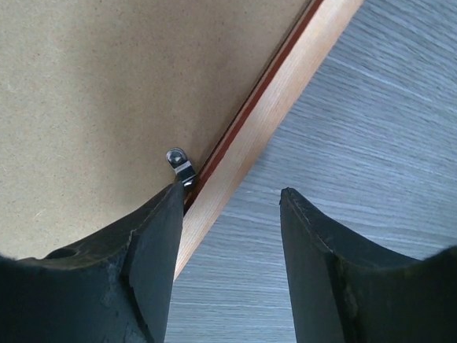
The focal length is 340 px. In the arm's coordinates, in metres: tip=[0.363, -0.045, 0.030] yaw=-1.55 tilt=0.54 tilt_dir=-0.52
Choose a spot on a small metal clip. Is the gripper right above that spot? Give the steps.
Small metal clip: at (180, 162)
Where the gripper would land: (223, 180)
Offset right in the image ≈ -0.019 m
Offset up in the image ≈ 0.009 m
Image right, in the arm's axes = (cos(yaw), sin(yaw)) = (cos(-1.55), sin(-1.55)) = (0.021, -1.000)
Image up, in the arm's axes = (-sin(yaw), cos(yaw)) = (1.000, 0.021)
Move = offset right × image right + offset up × image up = -0.019 × (0.021, -1.000) + 0.009 × (1.000, 0.021) = (0.009, 0.019) m
Target = tip + move = (0.363, -0.045) + (0.009, 0.019) = (0.372, -0.026) m
Length of the move = √(0.009² + 0.019²) = 0.021 m
Lined up (within 0.02 m)? 0.021 ≥ 0.02, so no
